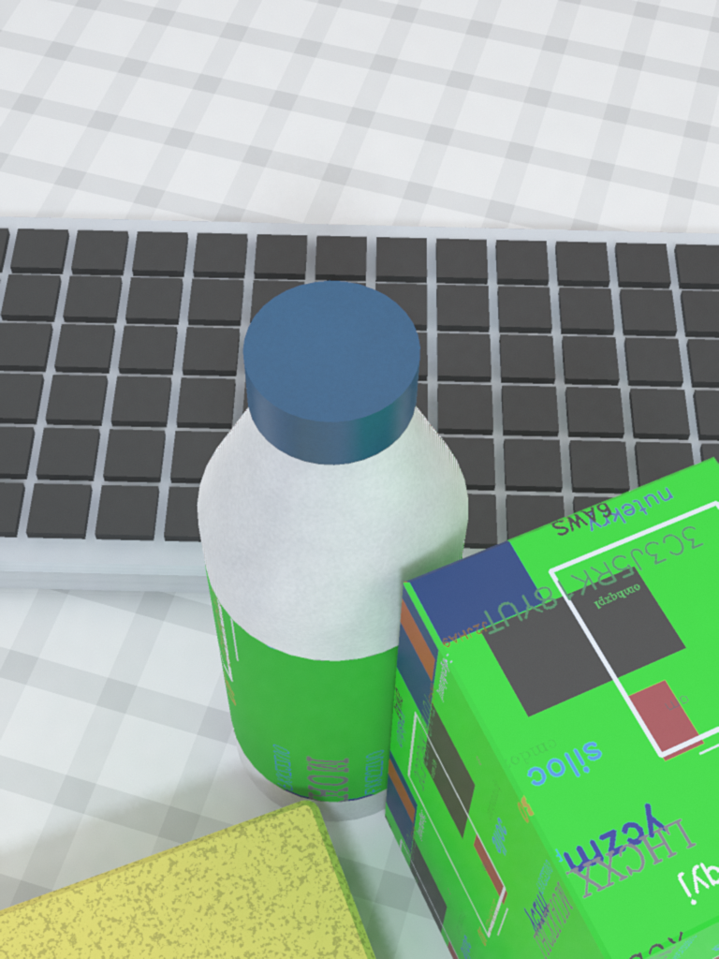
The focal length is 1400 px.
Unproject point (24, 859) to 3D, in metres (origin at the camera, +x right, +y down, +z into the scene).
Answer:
(-0.085, 0.096, 0.356)

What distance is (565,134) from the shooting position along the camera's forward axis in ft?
1.624

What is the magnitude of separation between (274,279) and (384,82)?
111 mm

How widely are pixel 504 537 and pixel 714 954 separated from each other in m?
0.156

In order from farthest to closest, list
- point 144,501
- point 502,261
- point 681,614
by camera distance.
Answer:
point 502,261, point 144,501, point 681,614

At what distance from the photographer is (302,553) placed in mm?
257

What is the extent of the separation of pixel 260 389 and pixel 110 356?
197 mm

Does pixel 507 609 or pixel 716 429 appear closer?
pixel 507 609

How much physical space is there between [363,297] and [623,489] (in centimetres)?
17.4

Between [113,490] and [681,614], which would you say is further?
[113,490]

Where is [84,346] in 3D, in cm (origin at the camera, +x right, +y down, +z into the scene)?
(-8.2, -4.0, 42.1)

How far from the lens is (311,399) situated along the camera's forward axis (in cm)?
23.2

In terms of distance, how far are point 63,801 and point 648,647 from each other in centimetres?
18.2

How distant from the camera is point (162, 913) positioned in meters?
0.319

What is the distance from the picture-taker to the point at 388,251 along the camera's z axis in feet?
1.453

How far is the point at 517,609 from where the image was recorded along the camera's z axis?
0.820ft

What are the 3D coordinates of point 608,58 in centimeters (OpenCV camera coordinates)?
(9.2, -15.5, 51.6)

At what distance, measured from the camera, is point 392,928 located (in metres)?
0.348

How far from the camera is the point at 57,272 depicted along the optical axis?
43.9 centimetres

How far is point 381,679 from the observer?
0.291 meters

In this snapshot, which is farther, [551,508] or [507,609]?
[551,508]

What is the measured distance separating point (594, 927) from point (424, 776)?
0.264 ft

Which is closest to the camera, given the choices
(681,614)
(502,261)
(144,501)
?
(681,614)
